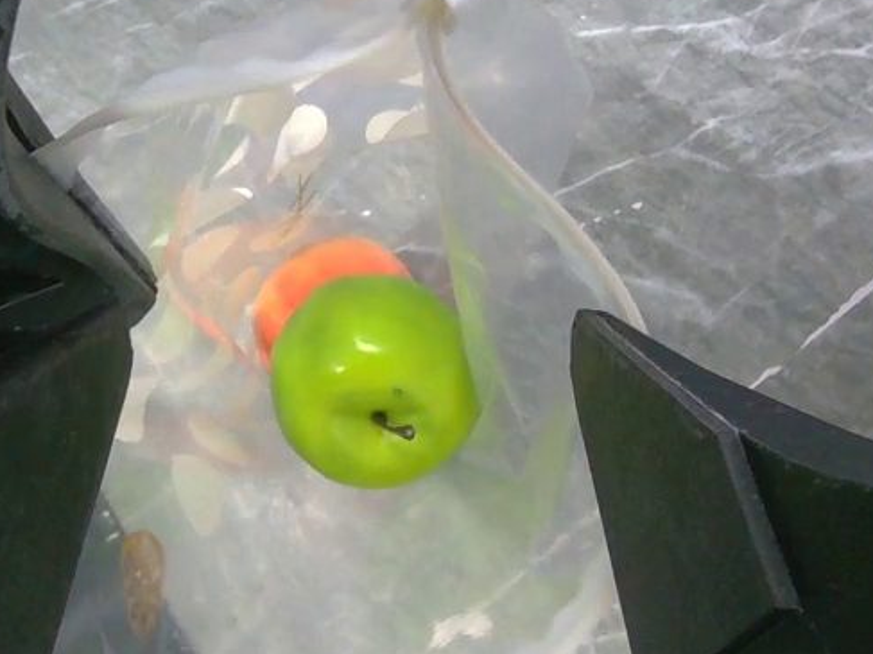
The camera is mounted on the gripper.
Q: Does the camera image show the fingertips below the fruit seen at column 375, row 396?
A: No.
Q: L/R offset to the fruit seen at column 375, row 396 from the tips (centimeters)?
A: Right: 0.3 cm.
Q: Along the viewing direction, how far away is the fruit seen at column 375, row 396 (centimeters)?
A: About 27.5 cm.
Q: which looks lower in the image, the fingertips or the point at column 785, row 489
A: The point at column 785, row 489.
